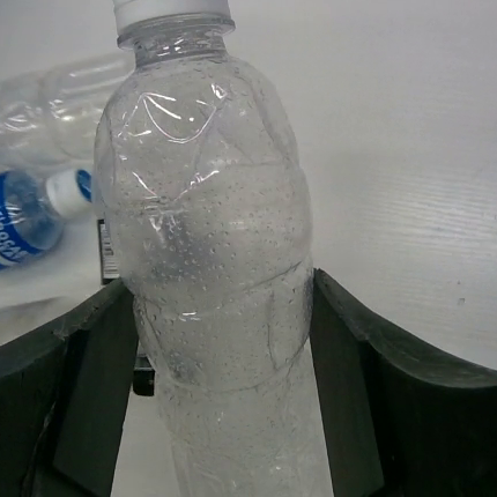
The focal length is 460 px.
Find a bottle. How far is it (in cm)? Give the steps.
Pixel: (32, 121)
Edges: (16, 78), (38, 170)
Span in the image = √((38 - 16)² + (170 - 78)²) = 95 px
Real span ≈ 6.2 cm
Distance = focal length · real span / span in the image = 460 · 6.2 / 95 = 30.0 cm
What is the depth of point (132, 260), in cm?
12.2
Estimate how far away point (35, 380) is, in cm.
7.2
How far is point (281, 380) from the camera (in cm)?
12.8
